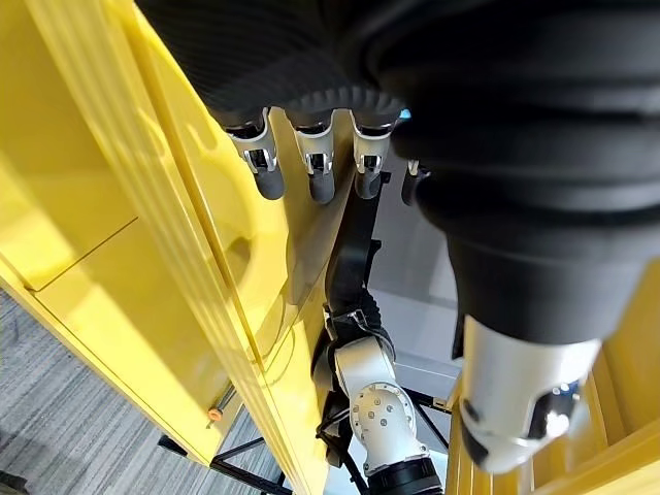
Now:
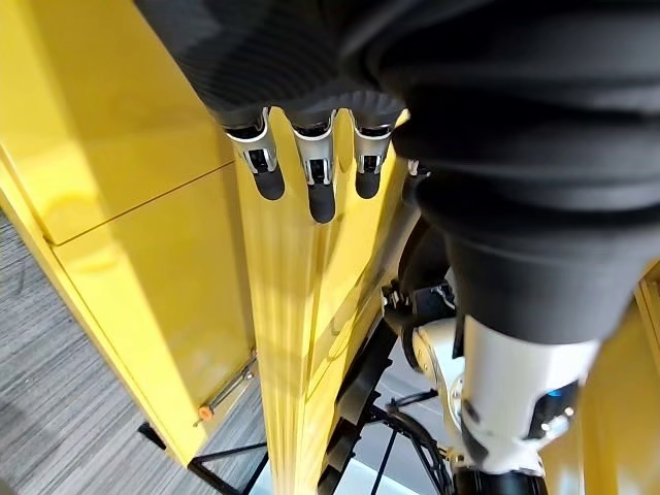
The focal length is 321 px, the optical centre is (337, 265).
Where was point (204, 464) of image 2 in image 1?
[227, 461]
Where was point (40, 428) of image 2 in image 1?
[65, 456]
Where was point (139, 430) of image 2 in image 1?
[160, 443]
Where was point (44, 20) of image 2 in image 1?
out of view
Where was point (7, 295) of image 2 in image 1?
[6, 344]
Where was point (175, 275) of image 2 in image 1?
[155, 298]
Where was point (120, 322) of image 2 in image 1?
[111, 349]
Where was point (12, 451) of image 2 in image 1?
[43, 481]
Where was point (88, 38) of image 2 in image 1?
[20, 105]
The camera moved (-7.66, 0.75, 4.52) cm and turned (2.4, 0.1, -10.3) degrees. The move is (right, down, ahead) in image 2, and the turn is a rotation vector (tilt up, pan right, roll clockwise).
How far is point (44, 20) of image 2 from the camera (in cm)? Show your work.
Same point in image 1: out of view, so can't triangulate
Depth by eye: about 33.6 cm
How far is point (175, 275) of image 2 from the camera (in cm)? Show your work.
Same point in image 1: (155, 298)
Lens distortion: small
With the camera's turn undone = (155, 298) rotated by (-2.4, -0.1, 10.3) degrees = (150, 278)
Parallax in x = 150 - 175 = -25 px
Pixels from centre = 150 - 337 = -187 px
Depth = (focal length * move right - pixels from centre * move ahead) / parallax = (321 * (-7.66) - (-187) * 4.52) / (-25) = (-2458.86 - (-845.24)) / (-25) = -1613.62 / (-25) = 64.5 cm
